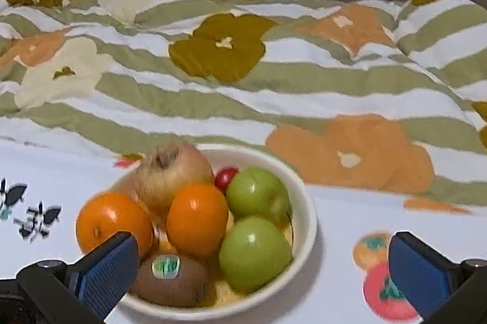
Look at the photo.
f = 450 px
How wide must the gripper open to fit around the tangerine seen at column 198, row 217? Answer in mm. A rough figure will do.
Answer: Somewhere near 46 mm.
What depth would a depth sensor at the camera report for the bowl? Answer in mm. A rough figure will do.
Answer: Around 366 mm.
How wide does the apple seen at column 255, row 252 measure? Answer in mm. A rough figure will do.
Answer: About 55 mm across.
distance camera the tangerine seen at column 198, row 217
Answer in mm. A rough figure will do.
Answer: Its depth is about 333 mm.
